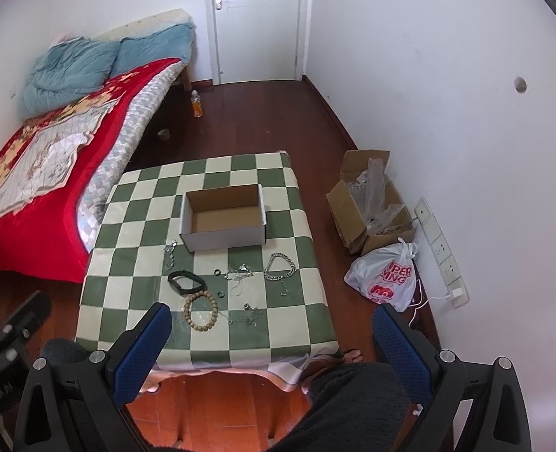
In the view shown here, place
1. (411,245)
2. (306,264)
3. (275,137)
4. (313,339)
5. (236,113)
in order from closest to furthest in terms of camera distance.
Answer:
(313,339) < (306,264) < (411,245) < (275,137) < (236,113)

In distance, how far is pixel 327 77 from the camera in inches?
66.12

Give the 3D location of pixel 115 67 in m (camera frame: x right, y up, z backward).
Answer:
(-1.409, 1.420, -1.398)

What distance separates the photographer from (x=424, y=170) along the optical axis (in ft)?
2.685

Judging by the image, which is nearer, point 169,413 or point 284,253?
point 284,253

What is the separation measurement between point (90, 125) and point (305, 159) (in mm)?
1238

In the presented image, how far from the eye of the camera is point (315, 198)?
4.108 ft

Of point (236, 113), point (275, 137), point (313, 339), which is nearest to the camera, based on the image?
point (313, 339)

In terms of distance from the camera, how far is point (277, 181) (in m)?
0.665

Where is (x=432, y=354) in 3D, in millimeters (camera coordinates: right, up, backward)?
(55, -44, -63)

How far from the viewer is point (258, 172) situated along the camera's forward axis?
2.251 feet

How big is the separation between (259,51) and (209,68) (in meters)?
0.545

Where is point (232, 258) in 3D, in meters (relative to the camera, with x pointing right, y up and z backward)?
(-0.100, -0.070, -0.519)

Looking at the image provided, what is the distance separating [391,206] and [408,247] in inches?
7.61

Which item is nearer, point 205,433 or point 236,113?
point 205,433

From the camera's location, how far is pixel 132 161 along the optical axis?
4.613ft

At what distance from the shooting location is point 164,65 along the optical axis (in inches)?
53.08

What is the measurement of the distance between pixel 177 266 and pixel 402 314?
34.84 inches

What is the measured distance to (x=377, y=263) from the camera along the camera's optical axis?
33.68 inches

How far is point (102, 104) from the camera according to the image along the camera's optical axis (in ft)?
3.362

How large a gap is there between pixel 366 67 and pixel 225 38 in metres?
1.531

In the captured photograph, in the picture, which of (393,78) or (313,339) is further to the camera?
(393,78)

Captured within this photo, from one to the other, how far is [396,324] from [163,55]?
2.301 meters
